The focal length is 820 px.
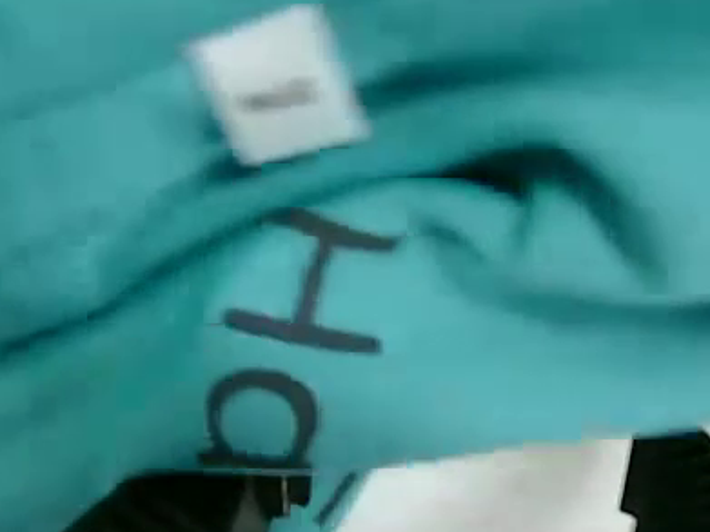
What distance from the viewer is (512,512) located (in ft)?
0.473

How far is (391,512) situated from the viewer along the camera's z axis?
0.471 feet

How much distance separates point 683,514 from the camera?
3.78 inches

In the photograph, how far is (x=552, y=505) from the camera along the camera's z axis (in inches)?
5.67

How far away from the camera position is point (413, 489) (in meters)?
0.142

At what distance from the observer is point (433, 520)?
0.474 feet

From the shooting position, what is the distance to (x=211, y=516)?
0.326ft

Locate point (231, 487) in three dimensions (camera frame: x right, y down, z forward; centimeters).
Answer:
(-1.6, 2.9, 10.5)

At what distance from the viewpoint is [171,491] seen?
0.334 ft

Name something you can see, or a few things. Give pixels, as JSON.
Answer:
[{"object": "teal shirt", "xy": [367, 186]}]
